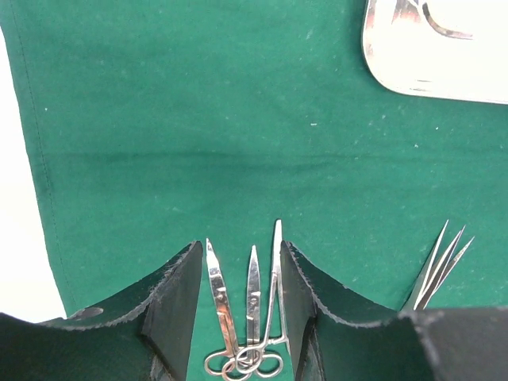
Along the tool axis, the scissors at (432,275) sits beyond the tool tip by 38 mm.
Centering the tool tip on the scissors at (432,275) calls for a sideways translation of 154 mm to the right.
